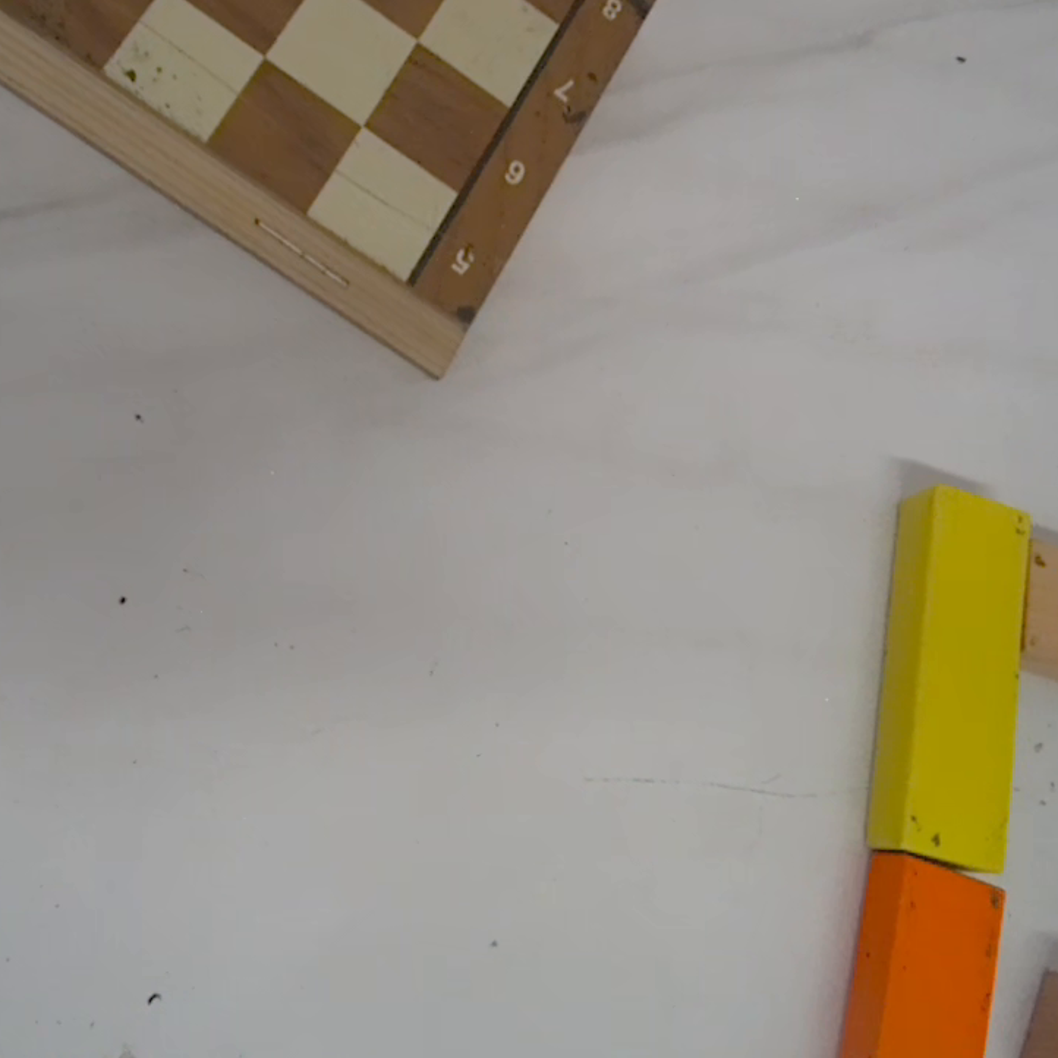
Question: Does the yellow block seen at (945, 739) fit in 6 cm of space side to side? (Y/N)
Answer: Y

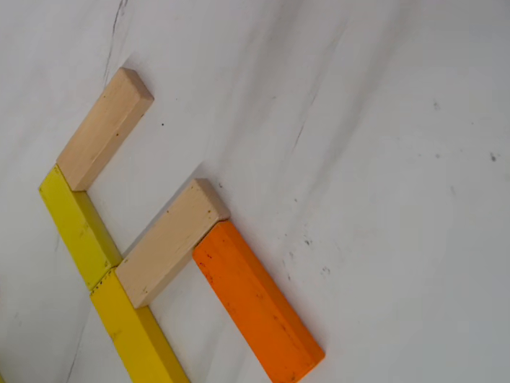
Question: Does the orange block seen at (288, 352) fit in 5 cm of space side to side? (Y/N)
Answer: Y

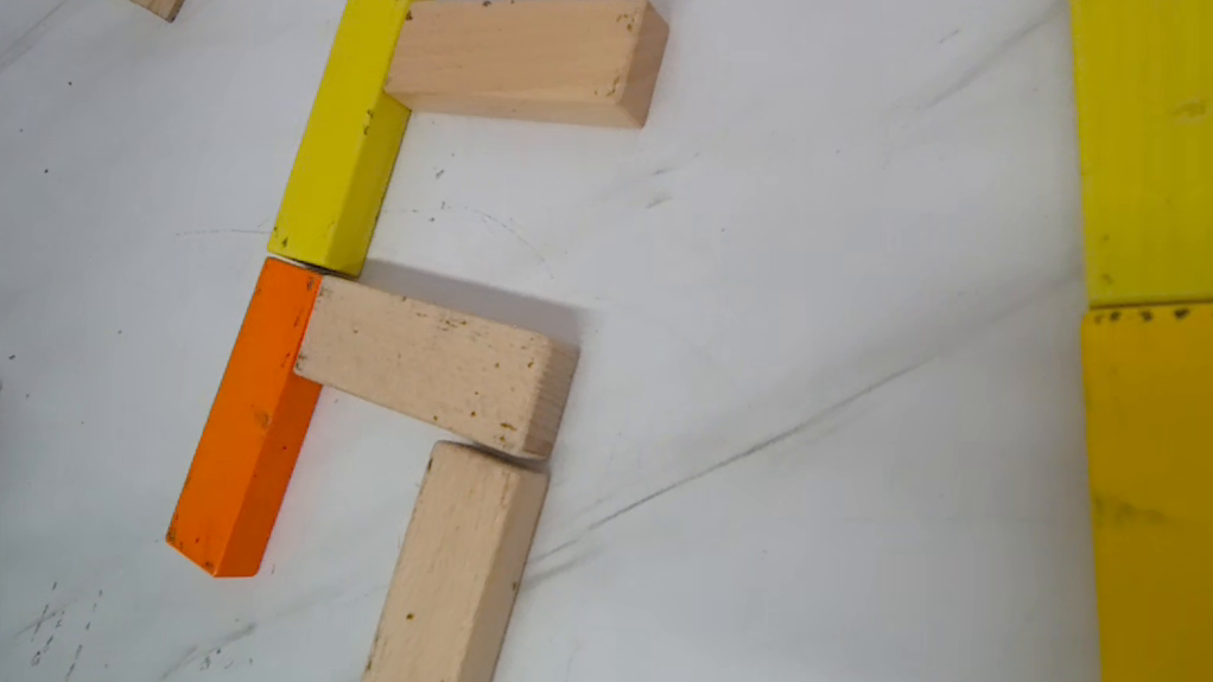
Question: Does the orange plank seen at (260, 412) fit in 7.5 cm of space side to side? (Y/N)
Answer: Y

